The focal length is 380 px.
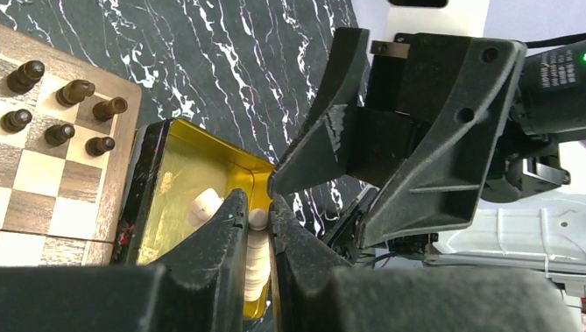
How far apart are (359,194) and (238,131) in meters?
0.32

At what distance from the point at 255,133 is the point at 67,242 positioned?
273 mm

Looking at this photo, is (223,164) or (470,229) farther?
(470,229)

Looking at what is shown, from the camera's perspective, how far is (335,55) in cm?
24.7

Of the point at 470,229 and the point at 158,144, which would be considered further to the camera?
the point at 470,229

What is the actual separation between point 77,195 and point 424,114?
0.26 m

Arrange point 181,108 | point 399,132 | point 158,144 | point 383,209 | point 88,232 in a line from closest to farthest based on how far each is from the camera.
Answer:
point 383,209
point 399,132
point 88,232
point 158,144
point 181,108

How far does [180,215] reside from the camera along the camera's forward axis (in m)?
0.39

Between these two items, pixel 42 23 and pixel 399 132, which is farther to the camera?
pixel 42 23

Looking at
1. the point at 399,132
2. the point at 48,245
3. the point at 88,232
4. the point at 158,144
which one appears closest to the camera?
the point at 399,132

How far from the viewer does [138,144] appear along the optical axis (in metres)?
0.35

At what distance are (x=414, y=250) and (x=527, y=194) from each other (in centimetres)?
27.1

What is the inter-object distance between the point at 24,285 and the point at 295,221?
81 millimetres

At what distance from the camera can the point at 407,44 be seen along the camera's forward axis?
0.24m

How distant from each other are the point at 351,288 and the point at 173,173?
1.240ft

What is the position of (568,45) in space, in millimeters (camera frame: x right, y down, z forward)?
(173, -76, 247)

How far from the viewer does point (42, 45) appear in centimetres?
27.4

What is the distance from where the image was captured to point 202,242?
0.09 m

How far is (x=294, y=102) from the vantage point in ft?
1.90

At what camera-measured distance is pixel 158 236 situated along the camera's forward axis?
36.8 centimetres

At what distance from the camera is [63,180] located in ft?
0.92

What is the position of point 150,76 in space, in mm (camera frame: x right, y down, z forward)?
(-148, -92, 378)

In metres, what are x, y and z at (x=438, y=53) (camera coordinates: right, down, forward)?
(0.082, -0.064, 0.220)
